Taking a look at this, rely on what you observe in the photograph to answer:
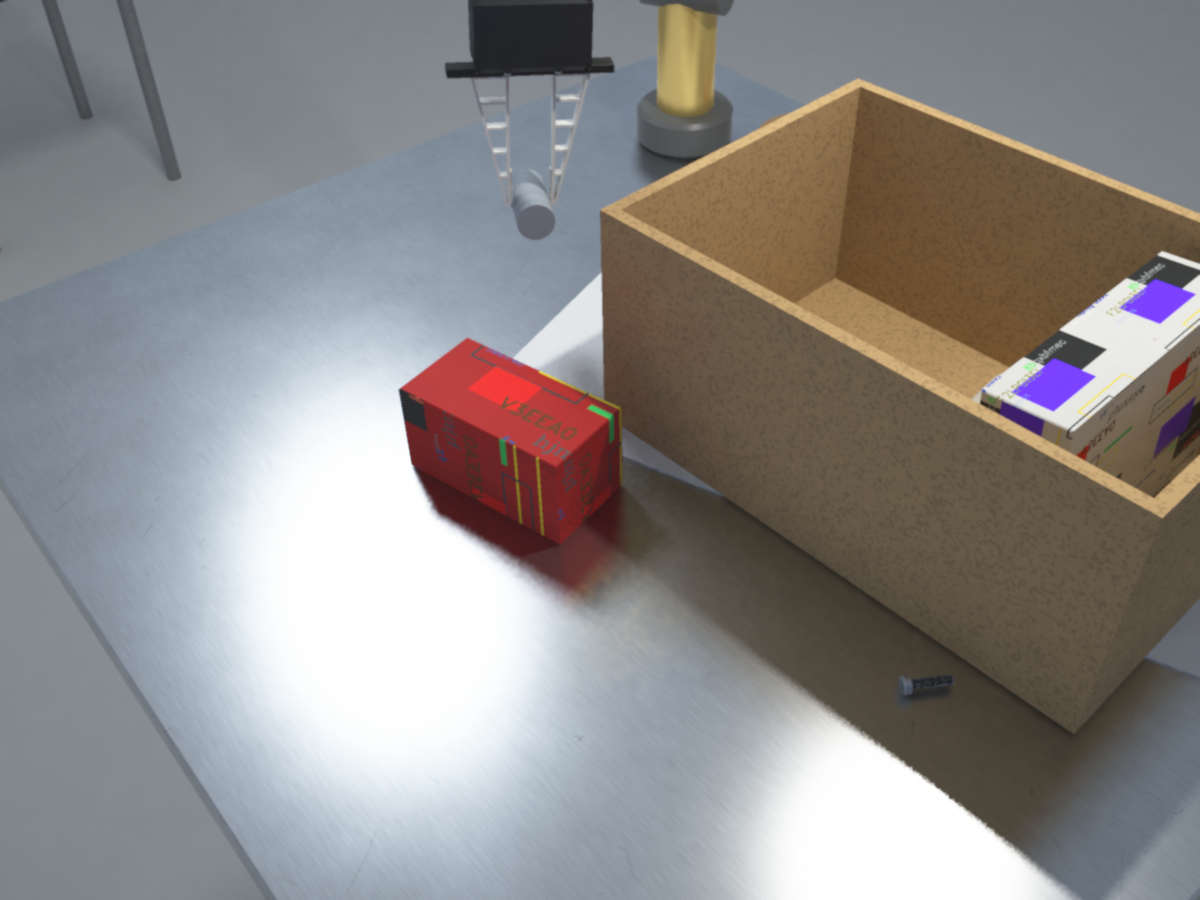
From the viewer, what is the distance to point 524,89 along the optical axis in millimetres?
2766

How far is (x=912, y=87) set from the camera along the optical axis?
2738 millimetres

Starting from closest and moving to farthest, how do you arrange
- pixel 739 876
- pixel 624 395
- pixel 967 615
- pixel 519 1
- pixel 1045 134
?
pixel 739 876
pixel 967 615
pixel 519 1
pixel 624 395
pixel 1045 134

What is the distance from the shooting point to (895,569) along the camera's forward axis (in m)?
0.728

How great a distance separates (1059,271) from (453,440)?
42.9 centimetres

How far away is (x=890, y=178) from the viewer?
915 mm

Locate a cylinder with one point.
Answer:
(531, 205)

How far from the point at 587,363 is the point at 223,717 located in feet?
1.245

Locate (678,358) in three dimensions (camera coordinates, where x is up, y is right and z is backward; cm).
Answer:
(5.9, 5.0, -79.0)

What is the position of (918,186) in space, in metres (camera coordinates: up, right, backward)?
(0.193, 0.233, -0.900)

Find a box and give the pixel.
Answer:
(513, 438)

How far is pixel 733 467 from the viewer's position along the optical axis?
2.631ft

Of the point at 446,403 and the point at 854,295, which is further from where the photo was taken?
the point at 854,295

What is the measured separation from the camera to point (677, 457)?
2.774 ft

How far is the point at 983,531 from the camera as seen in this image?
2.160 ft

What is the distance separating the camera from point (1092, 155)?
8.203 feet

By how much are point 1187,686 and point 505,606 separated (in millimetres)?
401

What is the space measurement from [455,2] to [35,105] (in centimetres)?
104.1

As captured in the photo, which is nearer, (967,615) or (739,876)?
(739,876)
